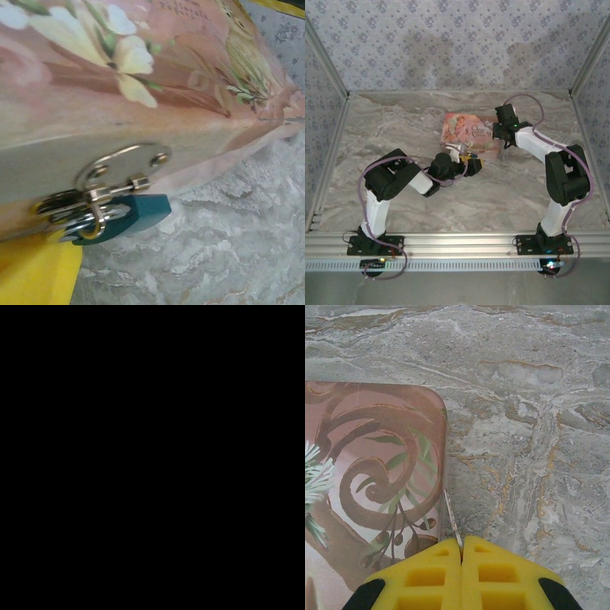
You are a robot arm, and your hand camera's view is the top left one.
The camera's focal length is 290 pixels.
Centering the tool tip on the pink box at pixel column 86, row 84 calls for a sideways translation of 2.1 cm to the left.
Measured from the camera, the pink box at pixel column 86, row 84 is 5.4 cm away.
